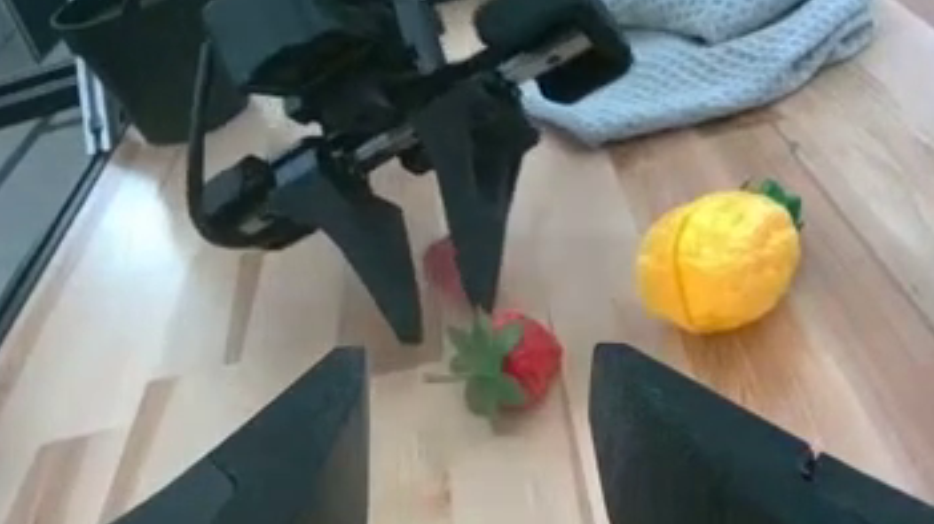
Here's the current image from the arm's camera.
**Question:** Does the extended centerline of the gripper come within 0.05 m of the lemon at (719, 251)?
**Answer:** No

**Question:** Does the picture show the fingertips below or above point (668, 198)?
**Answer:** Below

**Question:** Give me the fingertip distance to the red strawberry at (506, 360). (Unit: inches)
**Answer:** About 7.6 in

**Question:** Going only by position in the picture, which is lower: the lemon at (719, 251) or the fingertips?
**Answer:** The fingertips

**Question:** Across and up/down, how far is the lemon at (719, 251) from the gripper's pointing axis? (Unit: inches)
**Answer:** 3.7 in right, 2.0 in down

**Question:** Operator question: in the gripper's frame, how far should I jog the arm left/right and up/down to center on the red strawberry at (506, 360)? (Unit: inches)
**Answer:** 1.0 in right, 3.6 in down

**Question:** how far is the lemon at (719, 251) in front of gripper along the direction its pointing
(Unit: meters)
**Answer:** About 0.169 m

